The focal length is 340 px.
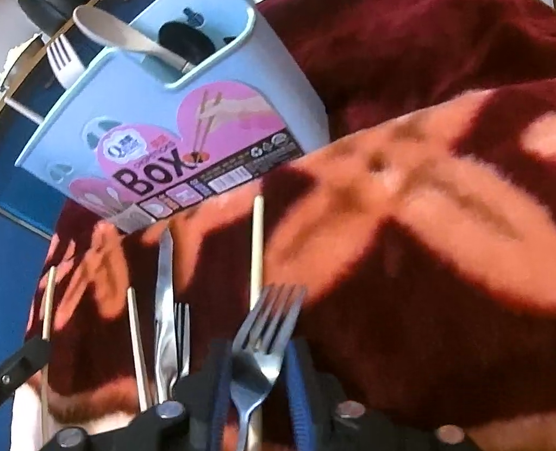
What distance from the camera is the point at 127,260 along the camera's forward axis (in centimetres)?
22.7

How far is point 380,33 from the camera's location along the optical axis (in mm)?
197

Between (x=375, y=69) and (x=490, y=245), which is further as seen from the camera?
(x=375, y=69)

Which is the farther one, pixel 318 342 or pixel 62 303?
pixel 62 303

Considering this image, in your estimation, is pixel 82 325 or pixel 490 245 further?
pixel 82 325

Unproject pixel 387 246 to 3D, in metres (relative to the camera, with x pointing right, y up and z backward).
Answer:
(0.042, -0.008, -0.124)

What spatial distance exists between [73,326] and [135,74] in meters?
0.213

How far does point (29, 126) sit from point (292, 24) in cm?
63.3

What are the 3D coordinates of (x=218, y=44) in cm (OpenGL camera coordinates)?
(-3.4, 11.3, -18.2)

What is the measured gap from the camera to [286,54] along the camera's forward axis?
0.172 metres

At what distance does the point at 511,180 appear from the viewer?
10.6cm

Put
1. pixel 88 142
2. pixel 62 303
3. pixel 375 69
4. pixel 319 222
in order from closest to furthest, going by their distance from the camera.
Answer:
pixel 319 222 < pixel 88 142 < pixel 375 69 < pixel 62 303

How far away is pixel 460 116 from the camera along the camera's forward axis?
0.430 ft

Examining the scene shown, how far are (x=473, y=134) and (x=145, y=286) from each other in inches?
7.93

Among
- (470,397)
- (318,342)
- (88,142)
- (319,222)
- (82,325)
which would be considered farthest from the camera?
(82,325)

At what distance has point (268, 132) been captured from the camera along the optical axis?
0.561ft

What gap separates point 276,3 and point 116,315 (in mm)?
377

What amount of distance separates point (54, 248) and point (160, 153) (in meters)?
0.302

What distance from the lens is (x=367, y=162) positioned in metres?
0.149

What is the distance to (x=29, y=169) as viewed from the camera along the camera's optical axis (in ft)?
0.628

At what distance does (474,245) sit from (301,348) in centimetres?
7.1

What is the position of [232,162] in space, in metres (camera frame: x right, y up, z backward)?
(-0.026, 0.036, -0.187)

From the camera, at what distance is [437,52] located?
6.69 inches
